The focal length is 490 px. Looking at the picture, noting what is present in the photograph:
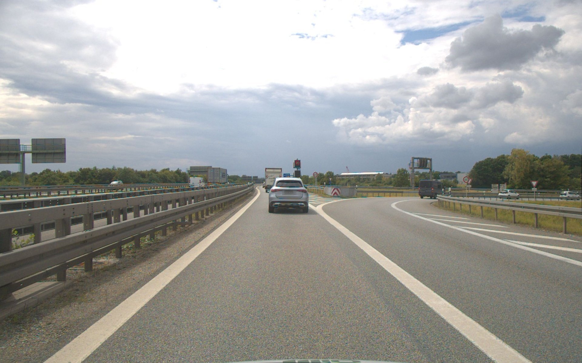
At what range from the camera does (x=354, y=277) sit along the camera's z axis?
7700 mm

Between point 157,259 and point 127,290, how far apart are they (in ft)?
9.21

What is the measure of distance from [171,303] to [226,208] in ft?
68.3

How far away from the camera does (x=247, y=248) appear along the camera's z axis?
1085cm

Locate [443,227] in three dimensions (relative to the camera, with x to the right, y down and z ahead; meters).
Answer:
(4.88, 1.55, 16.13)

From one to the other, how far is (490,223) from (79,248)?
1495cm

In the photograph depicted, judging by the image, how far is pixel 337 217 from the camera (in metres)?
19.9

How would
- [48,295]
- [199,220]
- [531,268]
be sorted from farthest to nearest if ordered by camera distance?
[199,220] → [531,268] → [48,295]

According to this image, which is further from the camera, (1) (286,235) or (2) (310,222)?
(2) (310,222)

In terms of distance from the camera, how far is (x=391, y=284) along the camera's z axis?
7.22m

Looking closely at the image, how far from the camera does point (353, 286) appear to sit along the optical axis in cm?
706

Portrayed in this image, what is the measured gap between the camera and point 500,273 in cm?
813

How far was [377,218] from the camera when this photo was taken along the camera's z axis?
19808 millimetres

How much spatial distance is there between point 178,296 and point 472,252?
676 cm

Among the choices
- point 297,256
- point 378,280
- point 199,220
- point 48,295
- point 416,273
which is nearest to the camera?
point 48,295

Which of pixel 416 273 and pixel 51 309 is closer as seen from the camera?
pixel 51 309

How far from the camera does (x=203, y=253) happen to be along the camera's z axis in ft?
33.6

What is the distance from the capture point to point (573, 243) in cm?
1230

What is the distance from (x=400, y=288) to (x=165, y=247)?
6439 mm

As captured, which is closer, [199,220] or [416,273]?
[416,273]

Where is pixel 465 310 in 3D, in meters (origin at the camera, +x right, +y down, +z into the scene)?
(2.03, 1.50, 5.83)

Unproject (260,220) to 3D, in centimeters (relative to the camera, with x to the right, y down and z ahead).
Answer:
(-135, 151, 1859)

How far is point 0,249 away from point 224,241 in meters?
5.98
